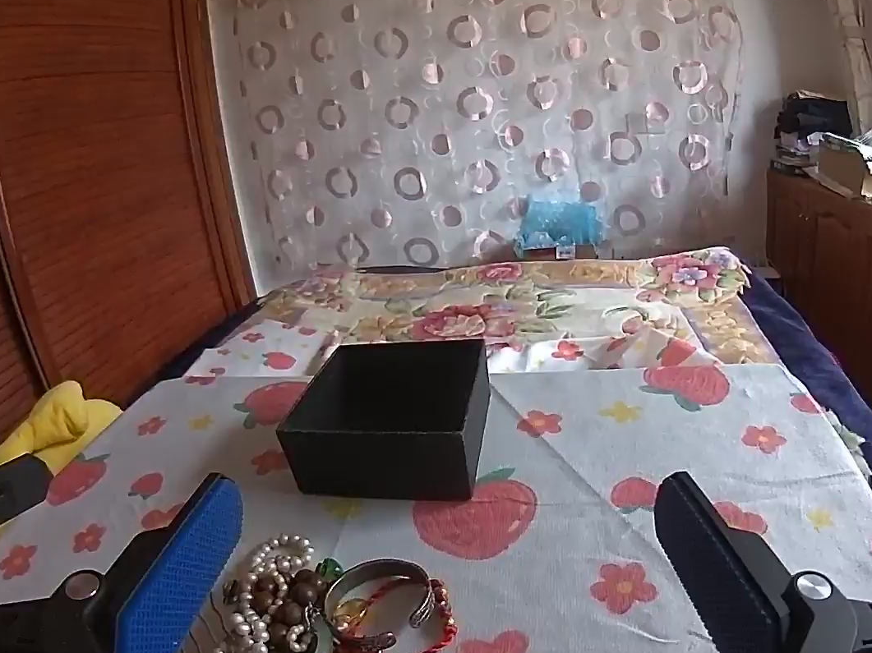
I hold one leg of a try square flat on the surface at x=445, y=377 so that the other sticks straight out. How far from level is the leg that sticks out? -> 16 deg
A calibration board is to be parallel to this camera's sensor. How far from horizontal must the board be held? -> 66 deg
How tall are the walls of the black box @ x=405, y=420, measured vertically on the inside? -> 5 cm
